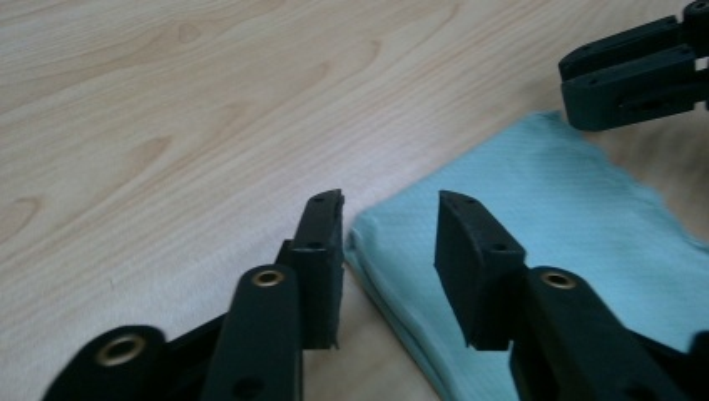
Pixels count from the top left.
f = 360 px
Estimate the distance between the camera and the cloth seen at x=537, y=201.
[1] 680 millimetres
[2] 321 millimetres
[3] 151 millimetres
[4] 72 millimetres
3
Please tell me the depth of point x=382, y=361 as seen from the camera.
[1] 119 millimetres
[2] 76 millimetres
1
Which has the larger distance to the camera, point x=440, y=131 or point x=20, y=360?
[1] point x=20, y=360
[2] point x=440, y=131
2
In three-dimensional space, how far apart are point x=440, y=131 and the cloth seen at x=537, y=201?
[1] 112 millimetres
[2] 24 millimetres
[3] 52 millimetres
3
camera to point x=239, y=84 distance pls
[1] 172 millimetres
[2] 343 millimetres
1
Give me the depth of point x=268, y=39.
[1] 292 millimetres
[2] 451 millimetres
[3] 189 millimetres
3
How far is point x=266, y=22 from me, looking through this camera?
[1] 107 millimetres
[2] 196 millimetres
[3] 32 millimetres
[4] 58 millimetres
2
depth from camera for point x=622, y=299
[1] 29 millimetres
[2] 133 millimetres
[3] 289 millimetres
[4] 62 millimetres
2
